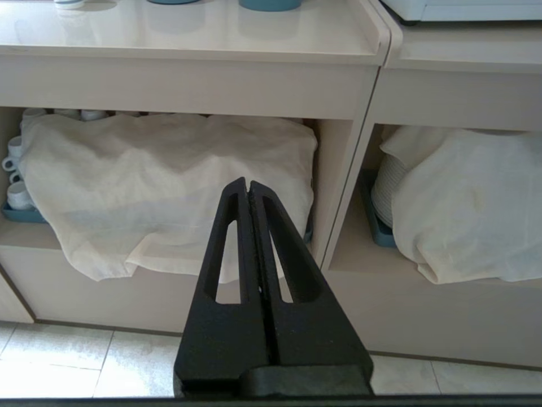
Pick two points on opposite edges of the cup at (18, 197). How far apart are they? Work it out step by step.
Real size ≈ 7.2 cm
Opposite edges: (12, 184), (24, 210)
Size in pixels = √((24 - 12)² + (210 - 184)²) = 29 px
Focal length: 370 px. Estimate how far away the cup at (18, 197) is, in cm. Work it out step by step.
Distance from the camera = focal length · real size / size in pixels = 370 · 7.2 / 29 = 91.9 cm
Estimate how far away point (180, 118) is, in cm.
90.7
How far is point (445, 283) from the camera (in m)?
0.82
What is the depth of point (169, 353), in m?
1.11
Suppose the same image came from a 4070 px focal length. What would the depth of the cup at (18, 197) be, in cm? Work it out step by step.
Distance from the camera = focal length · real size / size in pixels = 4070 · 7.2 / 29 = 1010.5 cm
